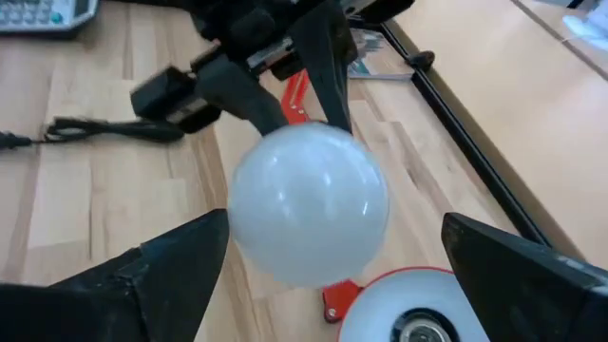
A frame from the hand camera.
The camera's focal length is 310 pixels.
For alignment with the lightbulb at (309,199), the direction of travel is left.
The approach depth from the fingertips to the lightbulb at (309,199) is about 10mm.
